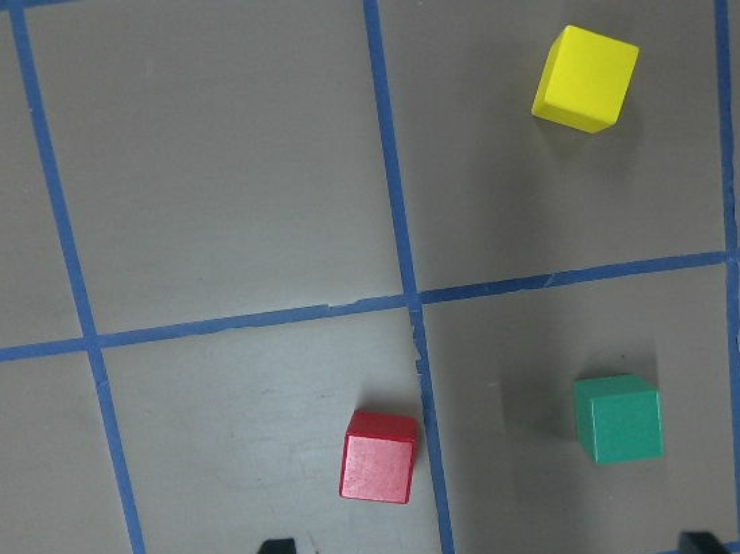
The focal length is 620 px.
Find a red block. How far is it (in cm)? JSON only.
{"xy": [378, 463], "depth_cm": 42.8}
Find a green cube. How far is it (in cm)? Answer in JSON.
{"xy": [616, 409], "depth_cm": 43.1}
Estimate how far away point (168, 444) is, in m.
0.475
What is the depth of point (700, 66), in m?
0.443
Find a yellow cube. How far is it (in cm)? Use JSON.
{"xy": [589, 66], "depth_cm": 39.1}
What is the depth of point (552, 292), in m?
0.466
